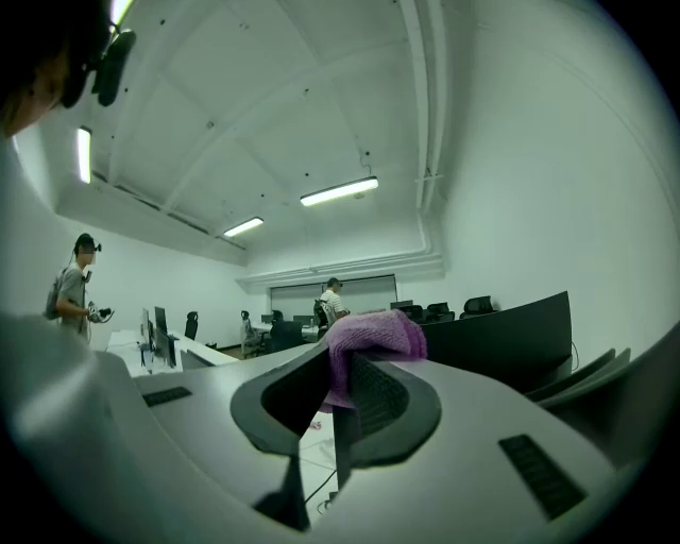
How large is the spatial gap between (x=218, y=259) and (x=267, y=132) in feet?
12.934

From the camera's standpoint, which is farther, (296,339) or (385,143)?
(385,143)

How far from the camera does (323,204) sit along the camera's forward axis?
3.356m

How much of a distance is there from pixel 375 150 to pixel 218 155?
8.125 feet

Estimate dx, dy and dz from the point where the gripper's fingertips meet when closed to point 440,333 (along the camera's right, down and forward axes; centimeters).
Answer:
(27.0, 12.0, 25.5)

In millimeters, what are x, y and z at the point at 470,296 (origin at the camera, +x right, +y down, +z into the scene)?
(1905, 439, 1943)

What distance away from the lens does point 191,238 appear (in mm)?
3436

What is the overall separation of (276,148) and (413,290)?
3588mm

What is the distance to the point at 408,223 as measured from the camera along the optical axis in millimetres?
3274

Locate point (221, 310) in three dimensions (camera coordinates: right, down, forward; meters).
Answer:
(-3.349, 1.249, 3.884)

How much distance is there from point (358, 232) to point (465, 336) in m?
3.457

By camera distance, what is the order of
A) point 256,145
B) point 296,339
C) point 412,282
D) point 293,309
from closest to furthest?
point 296,339, point 256,145, point 412,282, point 293,309

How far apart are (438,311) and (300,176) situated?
3.194m

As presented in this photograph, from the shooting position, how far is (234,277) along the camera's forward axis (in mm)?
4553

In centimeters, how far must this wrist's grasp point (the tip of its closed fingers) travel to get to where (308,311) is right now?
427.9

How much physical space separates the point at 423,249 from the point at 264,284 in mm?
4341

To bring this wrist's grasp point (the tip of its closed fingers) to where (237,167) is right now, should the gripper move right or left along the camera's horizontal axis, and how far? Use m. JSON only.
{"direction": "left", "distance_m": 1.733}

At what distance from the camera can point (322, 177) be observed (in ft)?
8.738

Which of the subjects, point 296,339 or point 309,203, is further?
point 309,203

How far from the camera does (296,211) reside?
3.582 m

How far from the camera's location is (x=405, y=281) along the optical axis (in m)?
3.281

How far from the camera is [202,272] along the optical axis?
3599 millimetres

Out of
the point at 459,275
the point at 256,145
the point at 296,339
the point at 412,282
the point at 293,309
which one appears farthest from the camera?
the point at 293,309

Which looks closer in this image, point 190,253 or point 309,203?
point 309,203

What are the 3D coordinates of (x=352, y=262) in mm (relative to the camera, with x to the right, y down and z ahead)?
(255, -79, 3180)

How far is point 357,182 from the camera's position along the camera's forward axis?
2.069m

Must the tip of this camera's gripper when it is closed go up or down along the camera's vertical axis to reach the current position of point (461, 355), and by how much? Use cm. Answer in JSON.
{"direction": "down", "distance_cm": 17.6}
